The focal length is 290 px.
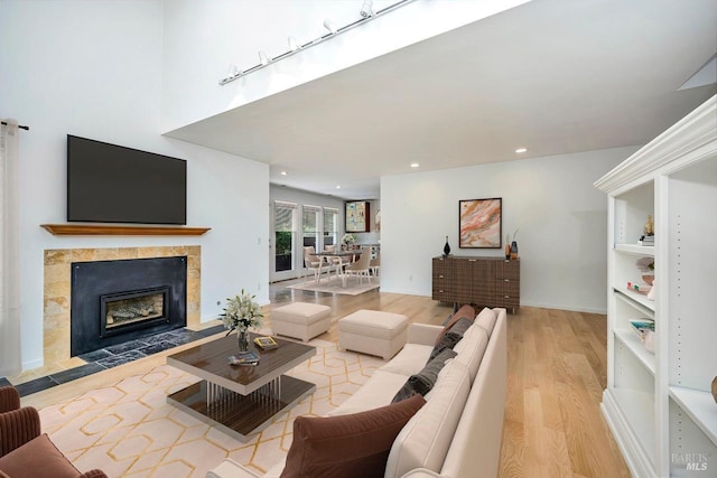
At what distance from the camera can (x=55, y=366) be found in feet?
9.34

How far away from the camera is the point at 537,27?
1851 millimetres

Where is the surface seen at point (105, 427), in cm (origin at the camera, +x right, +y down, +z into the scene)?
(-170, 126, 195)

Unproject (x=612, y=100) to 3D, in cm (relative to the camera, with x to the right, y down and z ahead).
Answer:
(249, -136, 285)

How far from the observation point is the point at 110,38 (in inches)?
129

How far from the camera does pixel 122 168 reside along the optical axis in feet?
11.0

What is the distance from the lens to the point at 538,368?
2.77 m

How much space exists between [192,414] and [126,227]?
2475mm

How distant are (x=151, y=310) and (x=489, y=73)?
15.3 ft

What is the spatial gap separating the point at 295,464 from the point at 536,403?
2187 mm

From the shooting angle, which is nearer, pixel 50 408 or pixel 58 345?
pixel 50 408

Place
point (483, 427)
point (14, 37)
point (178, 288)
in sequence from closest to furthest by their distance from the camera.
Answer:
point (483, 427) → point (14, 37) → point (178, 288)

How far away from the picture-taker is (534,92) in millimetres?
2678

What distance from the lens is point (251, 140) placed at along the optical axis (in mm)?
4047

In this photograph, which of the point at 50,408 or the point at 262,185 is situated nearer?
the point at 50,408

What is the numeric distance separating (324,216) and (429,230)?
4.76 meters

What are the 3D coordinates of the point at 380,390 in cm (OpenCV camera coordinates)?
(13, 88, 168)

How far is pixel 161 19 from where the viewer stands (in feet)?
12.2

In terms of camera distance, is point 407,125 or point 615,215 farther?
point 407,125

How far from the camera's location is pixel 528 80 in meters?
2.46

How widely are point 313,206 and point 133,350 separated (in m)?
6.54

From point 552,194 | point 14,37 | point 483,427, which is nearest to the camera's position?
point 483,427

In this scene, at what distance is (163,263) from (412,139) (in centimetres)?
375
